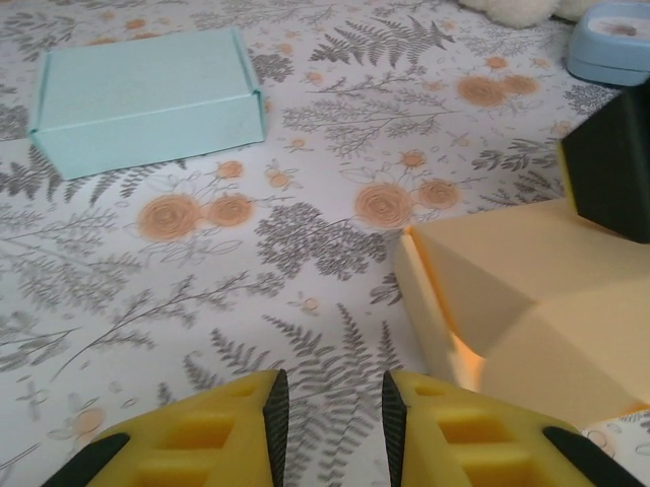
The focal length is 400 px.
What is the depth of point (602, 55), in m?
0.349
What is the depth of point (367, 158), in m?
0.306
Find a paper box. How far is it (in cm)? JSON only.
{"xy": [528, 304], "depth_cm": 12.7}
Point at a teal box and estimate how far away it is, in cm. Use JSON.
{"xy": [142, 96], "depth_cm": 27.5}
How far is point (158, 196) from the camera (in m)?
0.278
